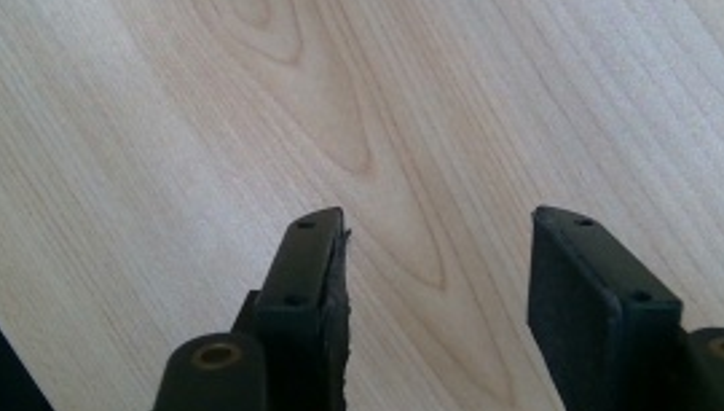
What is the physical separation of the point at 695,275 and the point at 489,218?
0.061 m

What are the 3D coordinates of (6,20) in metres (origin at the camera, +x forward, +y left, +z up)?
(0.172, 0.102, 0.053)

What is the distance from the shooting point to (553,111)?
0.161m

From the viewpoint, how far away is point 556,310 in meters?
0.088

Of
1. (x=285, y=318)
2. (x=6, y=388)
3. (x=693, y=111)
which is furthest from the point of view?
(x=6, y=388)

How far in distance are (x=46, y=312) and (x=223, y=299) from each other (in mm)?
53

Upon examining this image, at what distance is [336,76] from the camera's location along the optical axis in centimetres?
16.5

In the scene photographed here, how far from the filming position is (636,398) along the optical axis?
7.0 centimetres

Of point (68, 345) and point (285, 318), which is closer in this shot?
point (285, 318)

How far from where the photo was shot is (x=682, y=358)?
66 millimetres

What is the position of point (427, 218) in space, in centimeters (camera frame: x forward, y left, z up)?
(16.6, -1.9, -0.4)

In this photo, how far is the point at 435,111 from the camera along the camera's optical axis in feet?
0.537

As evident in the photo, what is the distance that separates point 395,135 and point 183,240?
0.224 ft

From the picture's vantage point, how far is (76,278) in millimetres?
175

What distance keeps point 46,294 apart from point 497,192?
13.5 cm

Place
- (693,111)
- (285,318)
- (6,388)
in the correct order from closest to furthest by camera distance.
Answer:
1. (285,318)
2. (693,111)
3. (6,388)

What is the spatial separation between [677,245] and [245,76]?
131 mm

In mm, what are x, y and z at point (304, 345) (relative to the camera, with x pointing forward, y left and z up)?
(74, 7, -18)

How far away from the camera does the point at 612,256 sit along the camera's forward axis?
8.0 cm

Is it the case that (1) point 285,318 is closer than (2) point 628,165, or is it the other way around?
(1) point 285,318

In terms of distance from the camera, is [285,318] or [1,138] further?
[1,138]

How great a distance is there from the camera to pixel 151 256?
17.3cm

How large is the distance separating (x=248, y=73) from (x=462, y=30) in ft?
0.202
